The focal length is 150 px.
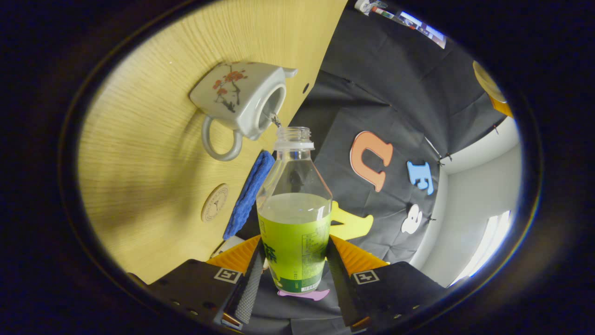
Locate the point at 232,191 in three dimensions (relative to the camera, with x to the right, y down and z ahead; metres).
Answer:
(-0.187, 0.065, 0.390)

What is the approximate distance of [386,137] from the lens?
86.0 cm

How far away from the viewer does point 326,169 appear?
725 mm

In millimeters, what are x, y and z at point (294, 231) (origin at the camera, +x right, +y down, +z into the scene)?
(-3, 47, 94)

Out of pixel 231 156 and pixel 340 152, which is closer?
pixel 231 156

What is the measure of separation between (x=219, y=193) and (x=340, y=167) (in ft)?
1.964

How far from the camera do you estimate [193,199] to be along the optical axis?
0.677 ft

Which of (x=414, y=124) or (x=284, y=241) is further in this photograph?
(x=414, y=124)

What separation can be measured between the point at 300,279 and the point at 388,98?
1.179 meters

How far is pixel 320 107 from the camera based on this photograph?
769 mm

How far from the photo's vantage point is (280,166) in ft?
0.360

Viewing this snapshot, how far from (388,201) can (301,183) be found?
3.013 feet

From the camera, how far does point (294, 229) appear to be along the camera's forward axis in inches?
3.69

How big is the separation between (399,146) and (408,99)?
414 millimetres

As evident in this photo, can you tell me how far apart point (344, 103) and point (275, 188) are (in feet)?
2.980

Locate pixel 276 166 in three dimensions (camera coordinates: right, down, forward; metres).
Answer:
(-0.016, -0.004, 0.112)

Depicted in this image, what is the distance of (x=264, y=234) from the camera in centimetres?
10.7

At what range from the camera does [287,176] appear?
0.346ft

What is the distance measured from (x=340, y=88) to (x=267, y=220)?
3.305 feet

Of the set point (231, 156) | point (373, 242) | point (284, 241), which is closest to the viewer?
point (284, 241)

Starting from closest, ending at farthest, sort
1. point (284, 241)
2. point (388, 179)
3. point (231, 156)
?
point (284, 241)
point (231, 156)
point (388, 179)

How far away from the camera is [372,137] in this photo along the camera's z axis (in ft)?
2.743

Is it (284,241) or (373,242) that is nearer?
(284,241)
